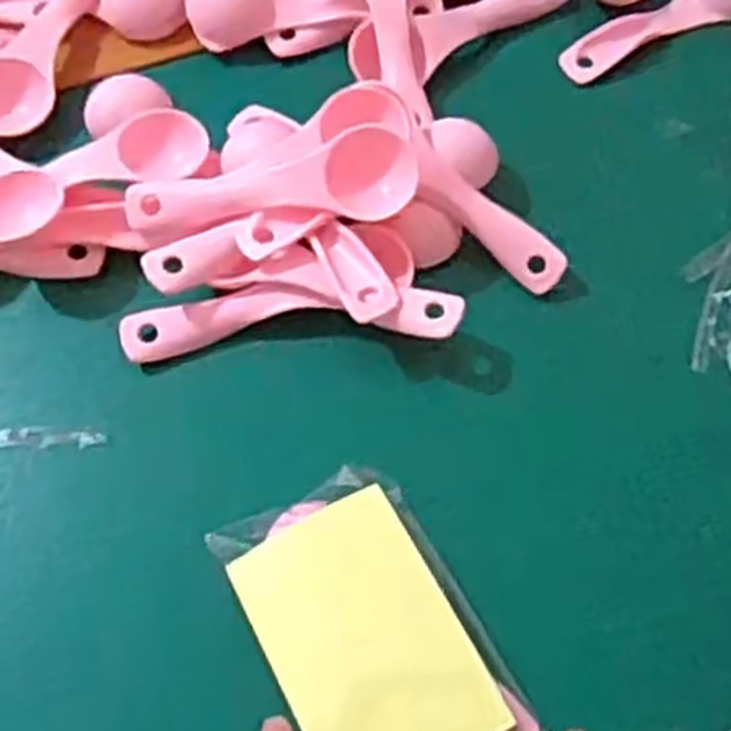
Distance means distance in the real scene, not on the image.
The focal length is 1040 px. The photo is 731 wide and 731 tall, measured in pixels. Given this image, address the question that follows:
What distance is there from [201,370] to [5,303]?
0.273 feet

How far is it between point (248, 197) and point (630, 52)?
7.65 inches

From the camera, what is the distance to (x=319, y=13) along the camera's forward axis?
0.466 metres

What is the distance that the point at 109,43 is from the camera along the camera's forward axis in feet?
1.537

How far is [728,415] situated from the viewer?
1.284 feet

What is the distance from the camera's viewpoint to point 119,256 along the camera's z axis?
423 mm

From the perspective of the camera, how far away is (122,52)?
1.531 feet

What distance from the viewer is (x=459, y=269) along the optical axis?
421 mm

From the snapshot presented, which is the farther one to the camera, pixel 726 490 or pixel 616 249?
pixel 616 249

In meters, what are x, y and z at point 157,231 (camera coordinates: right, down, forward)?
(-0.081, -0.052, 0.411)

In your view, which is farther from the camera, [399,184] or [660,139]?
[660,139]

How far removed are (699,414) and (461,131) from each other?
0.484 feet

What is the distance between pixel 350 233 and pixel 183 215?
6.7cm

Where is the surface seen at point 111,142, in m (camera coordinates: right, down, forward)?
(-0.105, -0.092, 0.433)

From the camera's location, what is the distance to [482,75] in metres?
0.464

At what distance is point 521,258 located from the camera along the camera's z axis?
414 mm

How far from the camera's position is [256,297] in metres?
0.405

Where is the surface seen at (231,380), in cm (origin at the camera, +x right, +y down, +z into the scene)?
(-5.2, 0.5, 41.2)

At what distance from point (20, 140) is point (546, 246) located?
22.5 cm

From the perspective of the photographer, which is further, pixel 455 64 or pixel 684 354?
pixel 455 64
